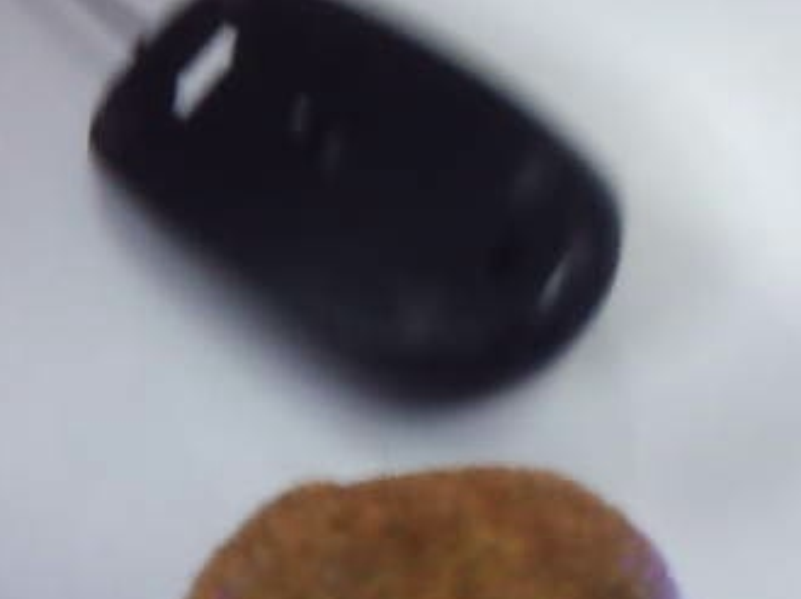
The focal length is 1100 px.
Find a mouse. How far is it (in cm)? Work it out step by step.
Location: (331, 156)
Endpoints: (267, 304), (463, 60)
Span in pixels = sqrt((463 - 267)**2 + (304 - 60)**2) = 313 px
Physical span ~ 5.1 cm
Depth = focal length * physical span / span in pixels = 1100 * 5.1 / 313 = 17.9 cm
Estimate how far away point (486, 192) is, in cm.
16.6
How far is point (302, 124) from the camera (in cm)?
18.3
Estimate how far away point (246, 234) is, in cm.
17.8
